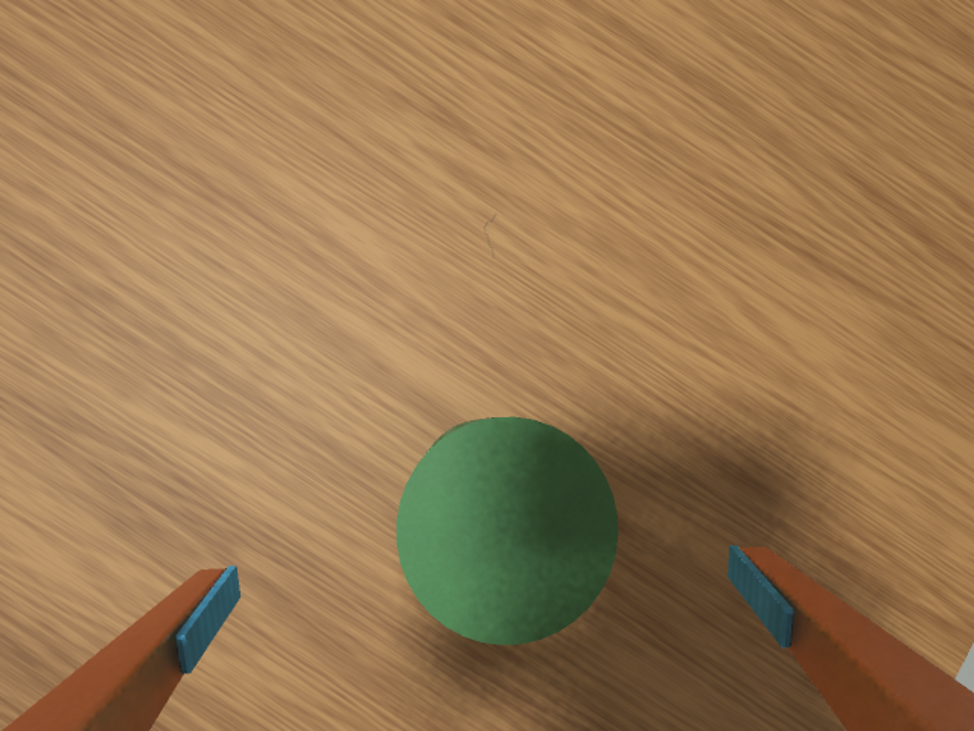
nearer to end effector the cylinder @ (507, 530) vs the surface at (149, 128) - The cylinder @ (507, 530).
the surface at (60, 35) L-R distance from jaws - 5.1 inches left.
the surface at (60, 35) axial distance ahead of gripper - 4.6 inches.
forward reach from the fingertips to the surface at (271, 186) - 4.1 inches.
